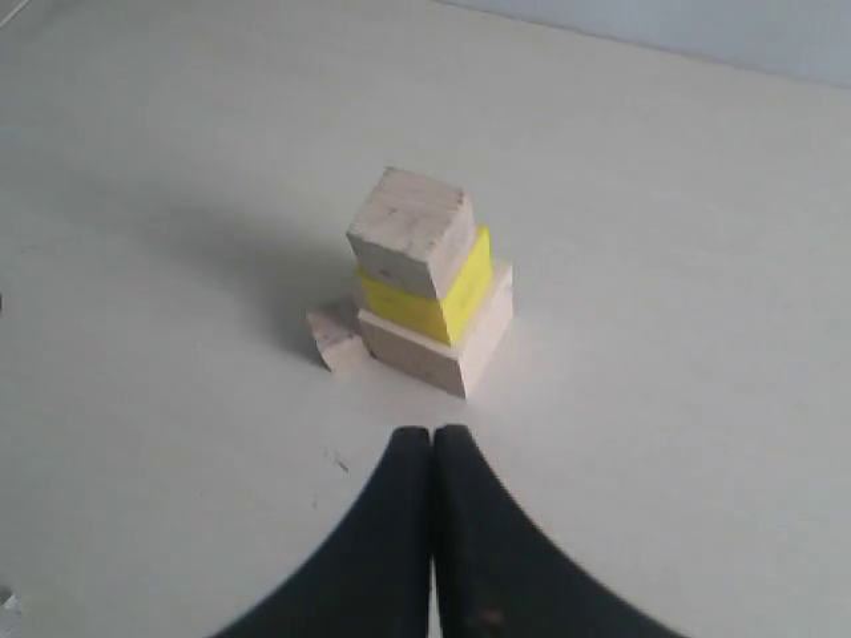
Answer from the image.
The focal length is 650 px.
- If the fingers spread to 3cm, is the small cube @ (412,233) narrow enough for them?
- No.
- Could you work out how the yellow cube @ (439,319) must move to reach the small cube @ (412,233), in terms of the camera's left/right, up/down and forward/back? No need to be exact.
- Left by 2cm, up by 5cm, back by 6cm.
